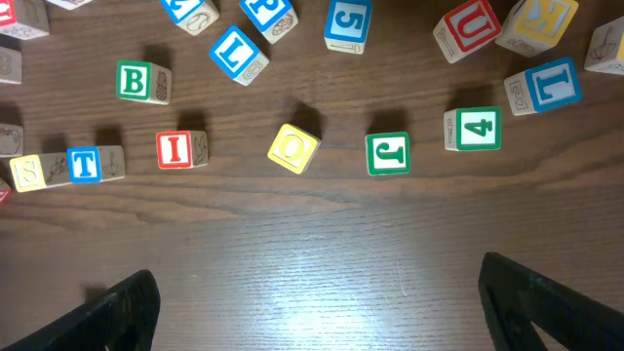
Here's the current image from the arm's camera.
Were this image turned on its side counterclockwise, would the green-faced cube seen at (473, 126) be shown below or above the yellow-faced cube seen at (295, 144)?

above

Horizontally speaking, is the yellow-faced cube seen at (295, 144) between the green-faced cube seen at (473, 126) and the right edge of the image?

no

